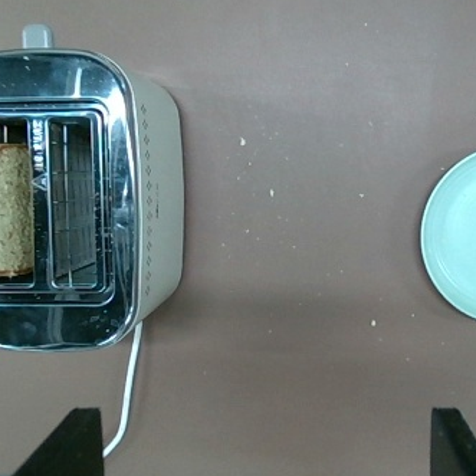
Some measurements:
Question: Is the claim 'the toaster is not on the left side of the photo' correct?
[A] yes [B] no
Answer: B

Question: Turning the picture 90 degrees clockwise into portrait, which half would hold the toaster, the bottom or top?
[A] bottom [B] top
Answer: B

